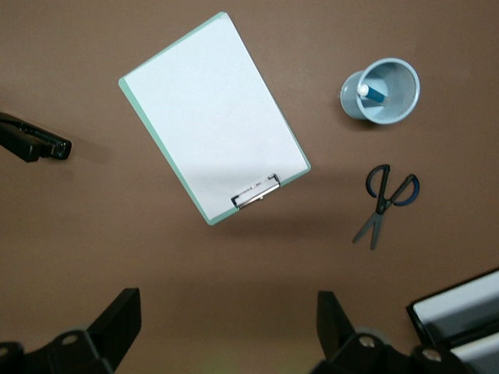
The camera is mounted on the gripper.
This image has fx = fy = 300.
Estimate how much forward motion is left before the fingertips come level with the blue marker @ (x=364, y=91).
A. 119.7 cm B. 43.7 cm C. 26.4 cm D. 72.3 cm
C.

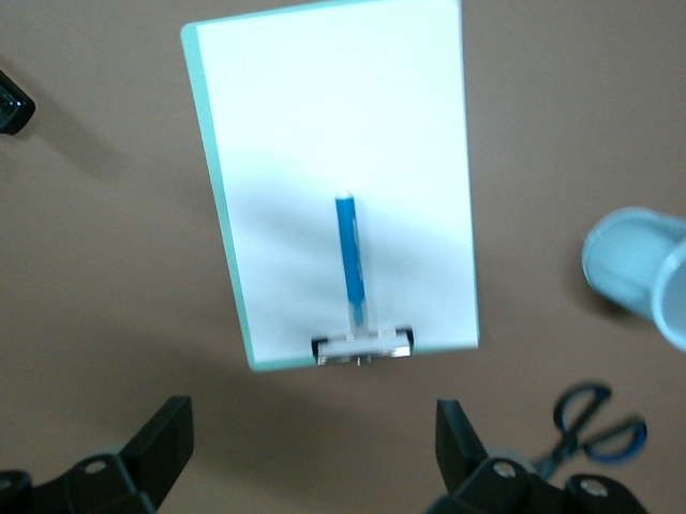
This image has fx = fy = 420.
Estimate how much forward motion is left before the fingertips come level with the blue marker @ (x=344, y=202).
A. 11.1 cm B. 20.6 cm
B.

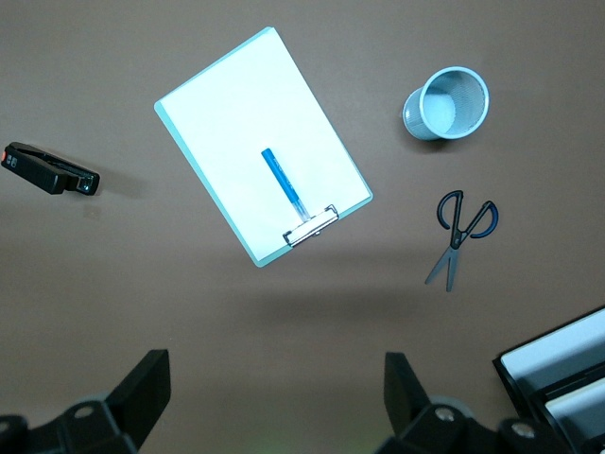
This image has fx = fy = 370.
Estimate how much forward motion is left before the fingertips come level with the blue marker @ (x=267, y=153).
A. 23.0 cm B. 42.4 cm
B.

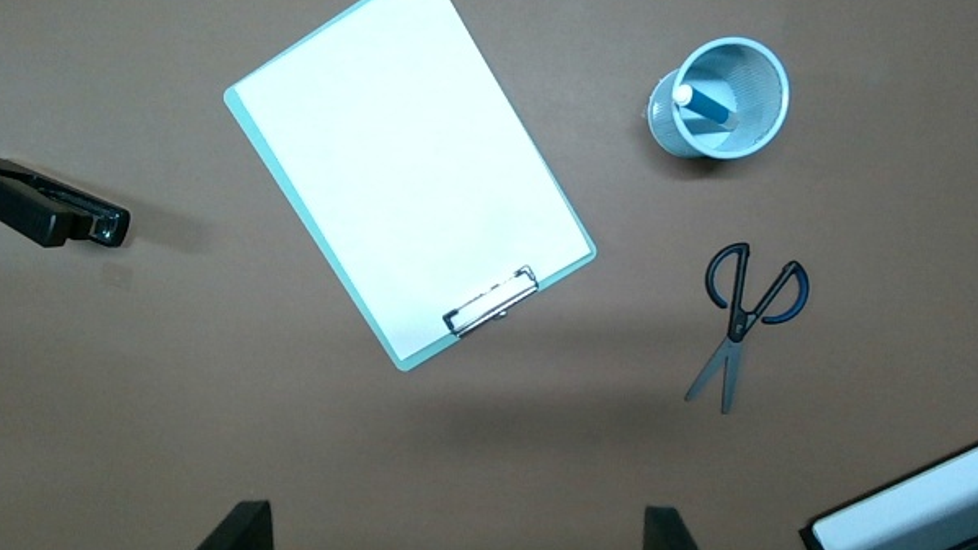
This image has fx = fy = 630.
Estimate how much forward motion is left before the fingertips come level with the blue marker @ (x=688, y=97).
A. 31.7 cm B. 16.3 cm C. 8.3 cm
A.

